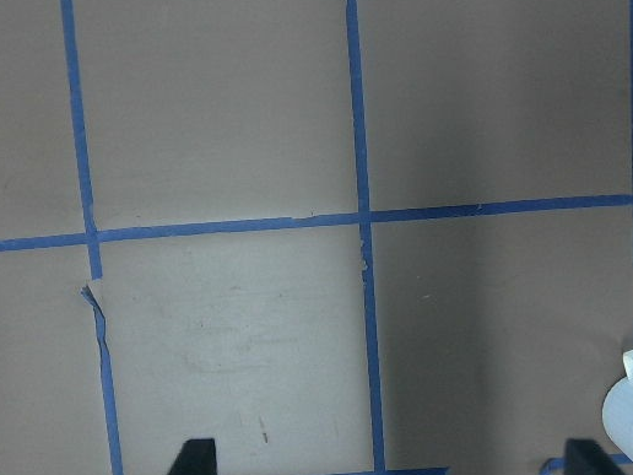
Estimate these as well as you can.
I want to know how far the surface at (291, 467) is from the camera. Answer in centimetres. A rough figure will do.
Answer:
I'd estimate 52 cm.
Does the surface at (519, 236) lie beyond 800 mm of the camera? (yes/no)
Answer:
No.
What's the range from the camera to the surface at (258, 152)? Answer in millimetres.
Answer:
About 499 mm from the camera.
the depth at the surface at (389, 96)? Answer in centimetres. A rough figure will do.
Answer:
49 cm.
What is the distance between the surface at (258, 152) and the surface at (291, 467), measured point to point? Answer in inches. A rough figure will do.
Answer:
Somewhere around 11 in.
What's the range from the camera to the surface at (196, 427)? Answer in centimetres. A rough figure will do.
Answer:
Depth: 52 cm.
